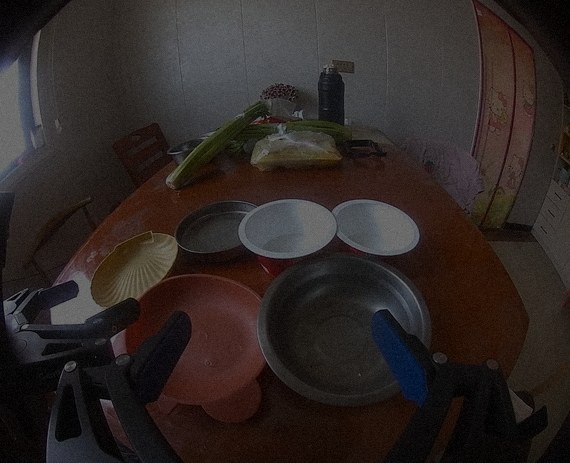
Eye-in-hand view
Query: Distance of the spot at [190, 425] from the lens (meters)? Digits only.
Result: 0.132
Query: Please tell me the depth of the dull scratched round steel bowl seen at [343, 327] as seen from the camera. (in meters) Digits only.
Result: 0.200
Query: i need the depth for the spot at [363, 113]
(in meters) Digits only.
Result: 1.028
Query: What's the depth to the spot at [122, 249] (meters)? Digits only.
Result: 0.286
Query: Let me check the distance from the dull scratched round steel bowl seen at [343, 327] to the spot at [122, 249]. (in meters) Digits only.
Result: 0.341
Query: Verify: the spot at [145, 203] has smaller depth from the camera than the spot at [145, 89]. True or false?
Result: true
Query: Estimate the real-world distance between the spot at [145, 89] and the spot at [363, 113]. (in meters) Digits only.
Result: 1.382
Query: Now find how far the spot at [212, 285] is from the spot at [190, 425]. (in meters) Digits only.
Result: 0.147
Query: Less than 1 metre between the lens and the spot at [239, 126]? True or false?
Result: true
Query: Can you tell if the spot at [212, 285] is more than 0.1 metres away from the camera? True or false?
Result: true
